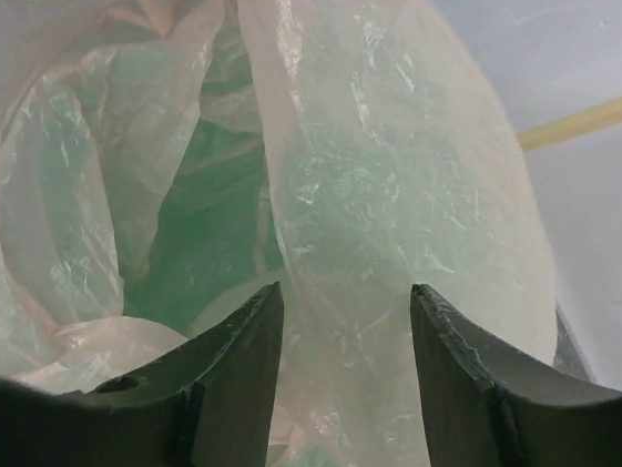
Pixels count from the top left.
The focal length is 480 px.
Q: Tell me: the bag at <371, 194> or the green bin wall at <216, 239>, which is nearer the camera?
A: the bag
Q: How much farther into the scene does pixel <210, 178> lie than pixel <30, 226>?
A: roughly 15.6cm
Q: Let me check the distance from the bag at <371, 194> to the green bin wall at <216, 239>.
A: roughly 19.2cm
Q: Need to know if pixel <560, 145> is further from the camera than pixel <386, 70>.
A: yep
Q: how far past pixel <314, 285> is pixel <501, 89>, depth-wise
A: roughly 48.4cm
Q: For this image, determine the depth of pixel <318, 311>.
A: roughly 13.4cm
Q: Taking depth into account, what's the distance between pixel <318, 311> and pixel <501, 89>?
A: roughly 58.6cm
